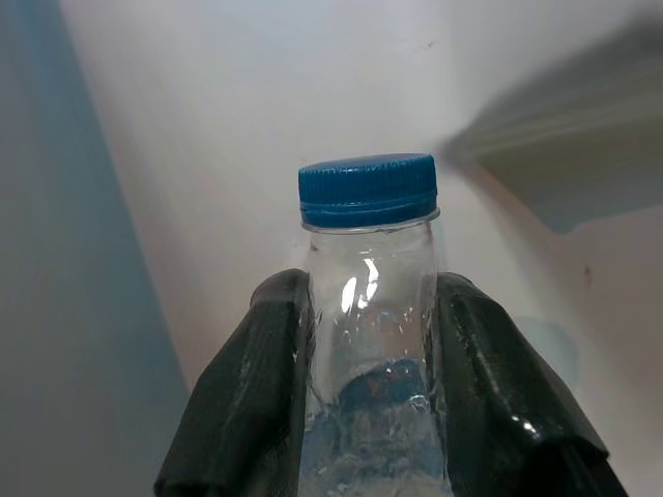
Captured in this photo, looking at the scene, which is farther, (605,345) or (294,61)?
(605,345)

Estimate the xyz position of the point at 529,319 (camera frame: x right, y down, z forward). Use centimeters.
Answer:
(5.6, 2.1, 12.1)

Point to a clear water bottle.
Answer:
(370, 353)

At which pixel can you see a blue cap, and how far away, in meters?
(368, 188), 0.080 meters

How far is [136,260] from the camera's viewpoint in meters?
0.114

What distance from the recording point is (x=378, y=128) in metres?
0.104

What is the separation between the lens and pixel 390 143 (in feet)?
0.343

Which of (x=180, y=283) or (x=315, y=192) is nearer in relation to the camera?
(x=315, y=192)

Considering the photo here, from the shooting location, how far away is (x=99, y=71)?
0.327 ft

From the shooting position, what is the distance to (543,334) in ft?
0.401

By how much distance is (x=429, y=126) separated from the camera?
4.07 inches

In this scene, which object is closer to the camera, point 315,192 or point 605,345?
point 315,192

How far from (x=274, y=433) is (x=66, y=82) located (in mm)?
94

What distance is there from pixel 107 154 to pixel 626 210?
0.133m

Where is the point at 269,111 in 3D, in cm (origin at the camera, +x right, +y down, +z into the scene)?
(-1.6, -3.3, 10.3)

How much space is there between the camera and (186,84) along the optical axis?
10.2 centimetres

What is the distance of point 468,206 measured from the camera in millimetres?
110
